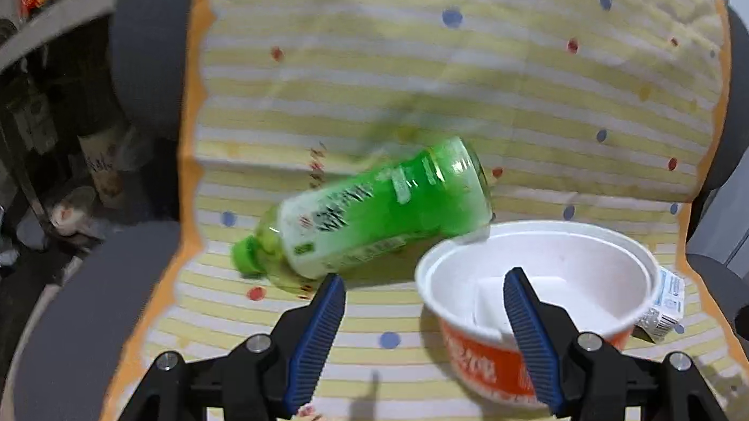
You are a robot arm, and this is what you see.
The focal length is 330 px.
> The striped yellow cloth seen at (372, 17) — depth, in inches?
8.9 inches
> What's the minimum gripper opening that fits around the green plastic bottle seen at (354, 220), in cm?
5.9 centimeters
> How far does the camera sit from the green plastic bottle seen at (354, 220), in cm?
22.2 centimeters
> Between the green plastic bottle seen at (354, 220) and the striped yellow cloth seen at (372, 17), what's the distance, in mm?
155 millimeters
